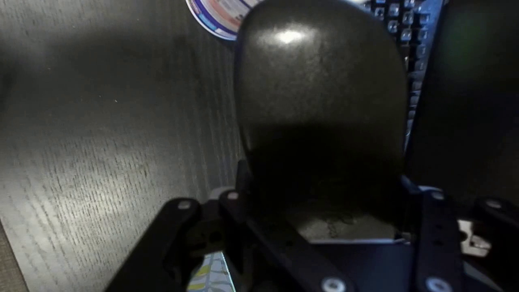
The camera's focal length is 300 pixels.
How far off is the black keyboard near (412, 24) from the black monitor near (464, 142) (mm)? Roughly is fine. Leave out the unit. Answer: 184
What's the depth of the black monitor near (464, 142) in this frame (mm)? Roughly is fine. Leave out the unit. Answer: 425
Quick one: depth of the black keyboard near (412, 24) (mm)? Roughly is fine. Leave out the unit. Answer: 376
